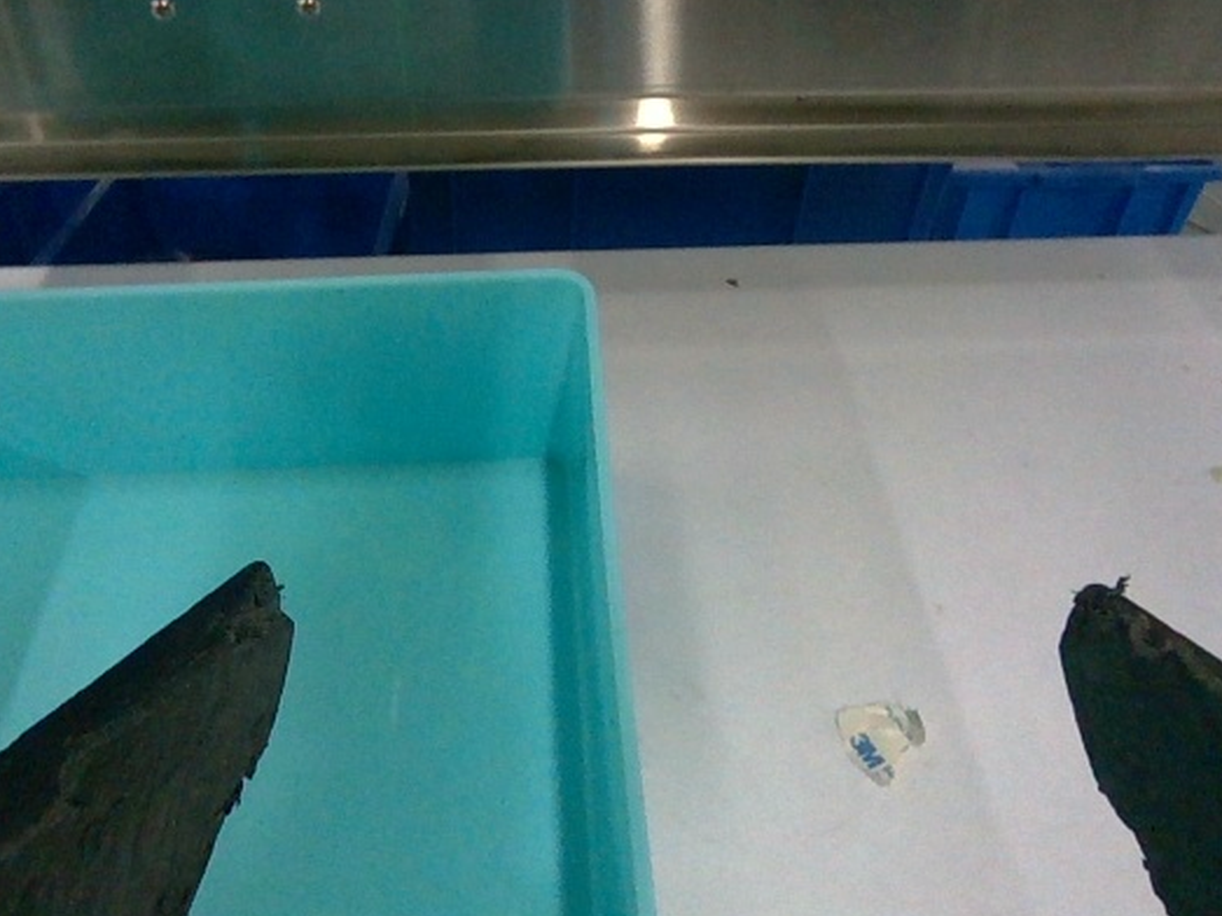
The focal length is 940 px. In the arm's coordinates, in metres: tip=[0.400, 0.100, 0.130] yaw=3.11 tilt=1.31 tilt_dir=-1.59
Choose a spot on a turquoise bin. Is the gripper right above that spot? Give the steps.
Turquoise bin: at (52, 461)
Spot straight below the gripper: below the picture
Gap right in the picture: about -0.237 m
Gap up in the picture: about 0.184 m
Picture right, in the arm's axes = (cos(yaw), sin(yaw)) = (cos(3.11), sin(3.11)) = (-1.000, 0.032)
Picture up, in the arm's axes = (-sin(yaw), cos(yaw)) = (-0.032, -1.000)
Move = gap right * picture right + gap up * picture up = -0.237 * (-1.000, 0.032) + 0.184 * (-0.032, -1.000) = (0.231, -0.192) m
New position = tip + move = (0.400, 0.100) + (0.231, -0.192) = (0.631, -0.092) m
Distance to move = sqrt(0.231^2 + (-0.192)^2) = 0.300 m
Lined up (within 0.02 m)? 0.300 >= 0.02, so no
